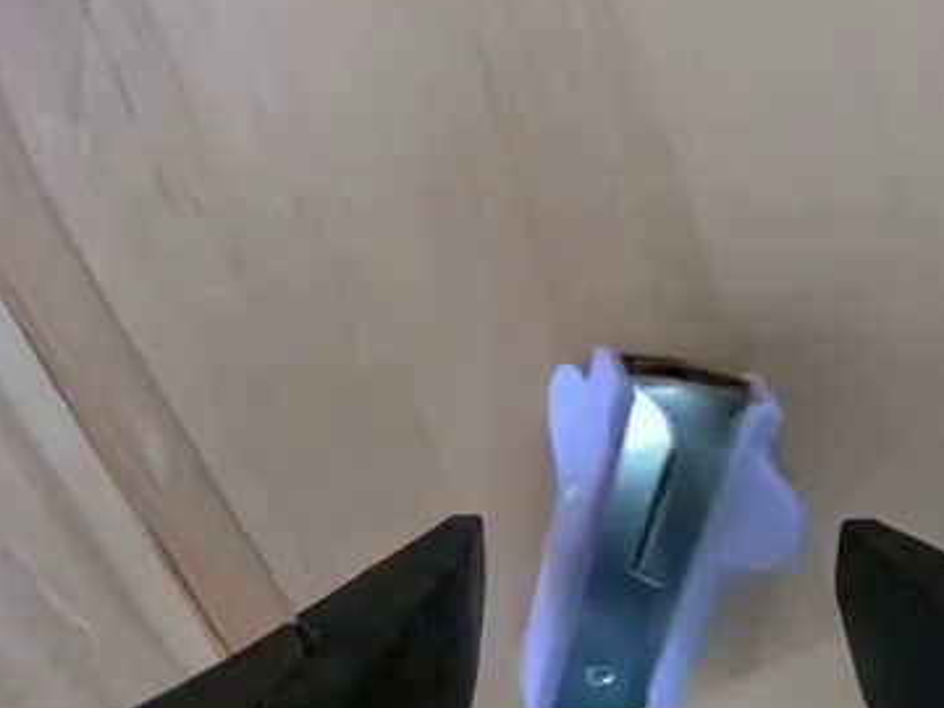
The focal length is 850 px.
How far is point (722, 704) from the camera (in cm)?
14.0
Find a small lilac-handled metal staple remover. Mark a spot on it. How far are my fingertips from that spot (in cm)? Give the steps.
Where the fingertips would meet: pixel (667, 574), depth ≈ 11.0 cm
Small lilac-handled metal staple remover: pixel (677, 517), depth ≈ 10.8 cm
Ahead = object depth - fingertip depth = 10.8 - 11.0 = -0.2 cm
Right of the fingertips ≈ 0.1 cm
Down from the fingertips ≈ -0.7 cm
Straight-line distance = √(ahead² + right² + down²) = √((-0.2)² + 0.1² + (-0.7)²) = 0.7 cm
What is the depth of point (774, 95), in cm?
11.8
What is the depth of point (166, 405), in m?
0.12
